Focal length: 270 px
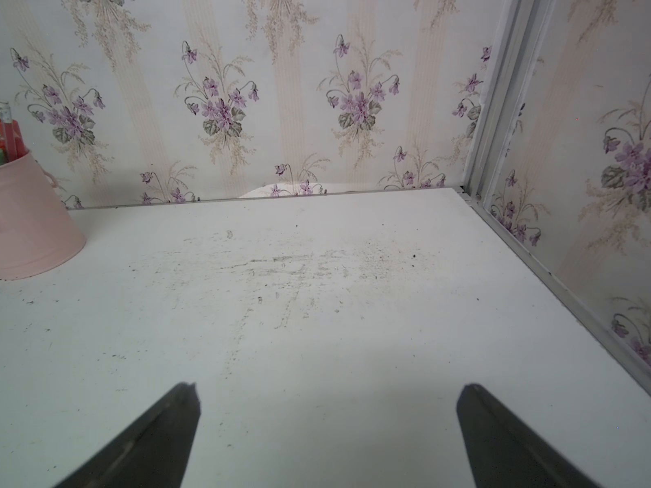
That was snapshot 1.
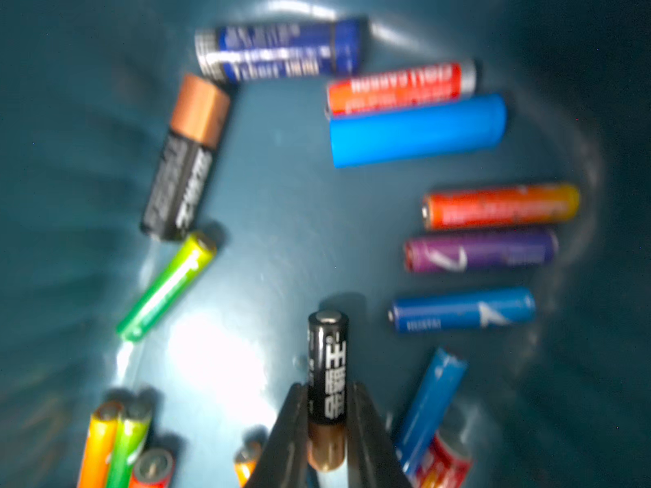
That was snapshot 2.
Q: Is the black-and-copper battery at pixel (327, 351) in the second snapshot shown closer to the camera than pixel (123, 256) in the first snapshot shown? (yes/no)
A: yes
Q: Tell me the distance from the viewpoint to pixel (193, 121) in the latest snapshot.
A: roughly 7.7 cm
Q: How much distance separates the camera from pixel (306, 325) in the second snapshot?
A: roughly 9.3 cm
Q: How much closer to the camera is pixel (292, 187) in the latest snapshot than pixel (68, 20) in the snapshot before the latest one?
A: 27.7 cm
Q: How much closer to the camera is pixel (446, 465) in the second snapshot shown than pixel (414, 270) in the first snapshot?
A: 22.4 cm
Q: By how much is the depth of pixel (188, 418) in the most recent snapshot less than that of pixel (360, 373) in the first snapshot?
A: 12.0 cm
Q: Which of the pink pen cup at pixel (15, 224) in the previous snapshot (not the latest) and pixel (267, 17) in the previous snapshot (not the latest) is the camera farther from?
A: pixel (267, 17) in the previous snapshot (not the latest)
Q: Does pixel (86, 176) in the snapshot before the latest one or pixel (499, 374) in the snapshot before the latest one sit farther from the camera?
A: pixel (86, 176) in the snapshot before the latest one
